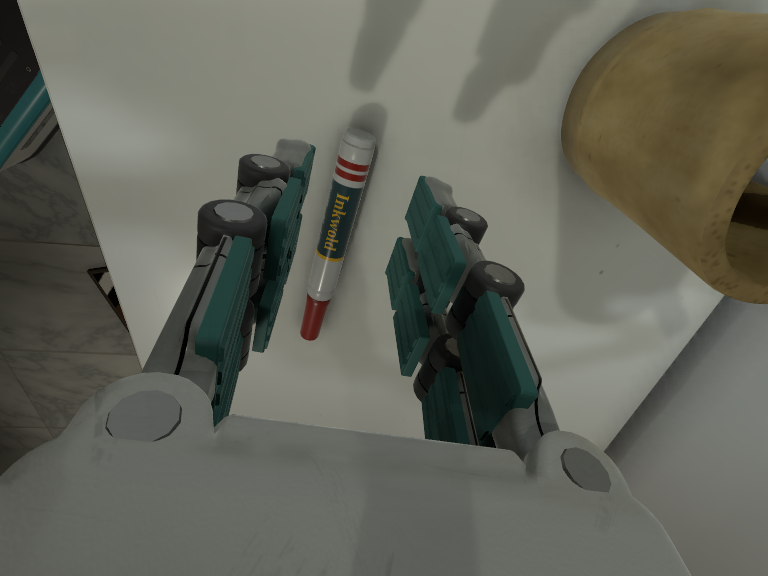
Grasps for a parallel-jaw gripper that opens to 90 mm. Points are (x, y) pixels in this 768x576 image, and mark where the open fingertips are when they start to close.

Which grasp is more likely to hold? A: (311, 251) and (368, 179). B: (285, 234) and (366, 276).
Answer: B

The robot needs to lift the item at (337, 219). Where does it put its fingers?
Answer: [[298, 238], [362, 252]]

